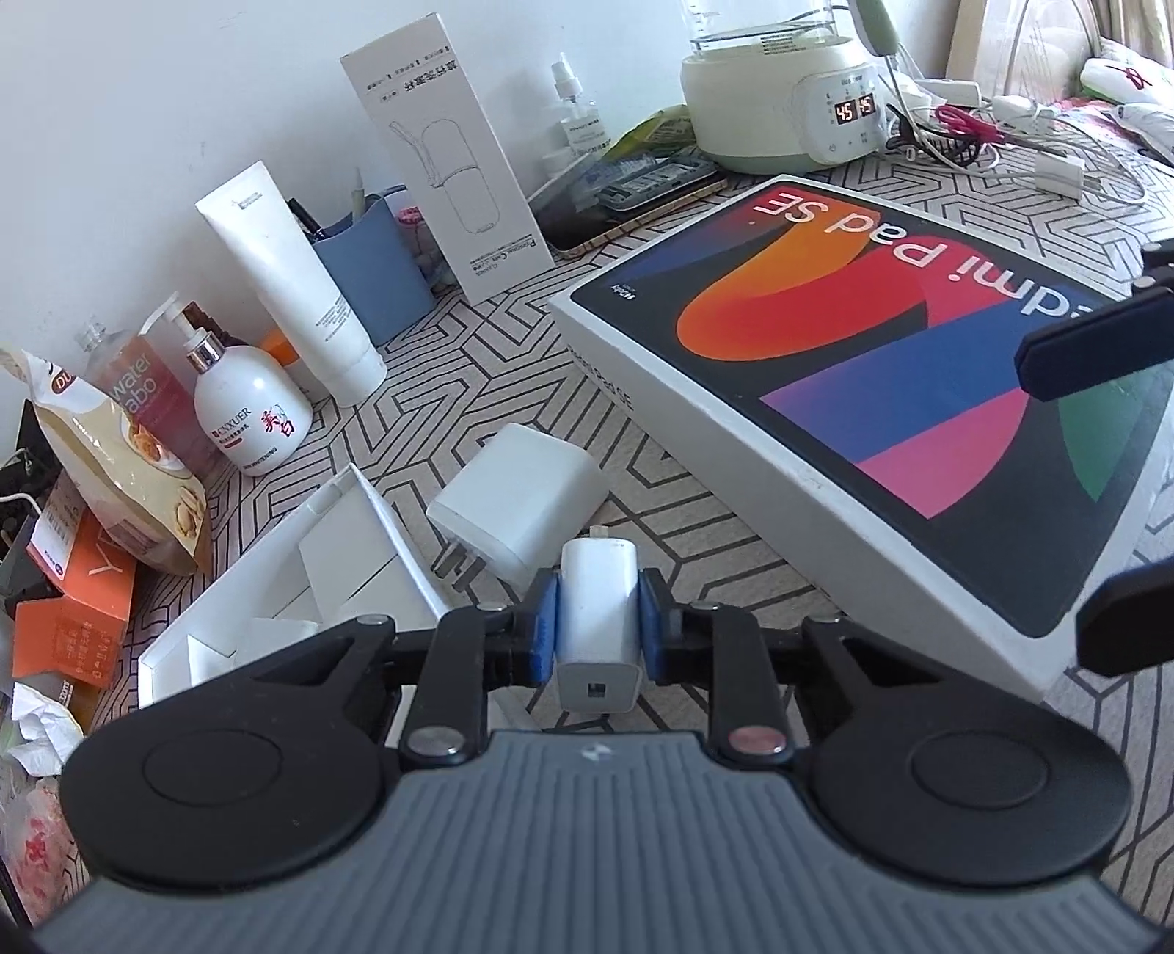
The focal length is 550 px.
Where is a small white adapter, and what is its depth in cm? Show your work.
Pixel: (532, 488)
Opposite edges: (474, 554), (568, 442)
Size in the image = sqrt((568 - 474)^2 + (554 - 442)^2) = 146 px
True size: about 5.5 cm
Distance from the camera = focal length * true size / size in the image = 550 * 5.5 / 146 = 20.7 cm
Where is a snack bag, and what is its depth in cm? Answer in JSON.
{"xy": [140, 492], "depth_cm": 24.0}
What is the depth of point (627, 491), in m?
0.225
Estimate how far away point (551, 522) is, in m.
0.197
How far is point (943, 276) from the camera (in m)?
0.187
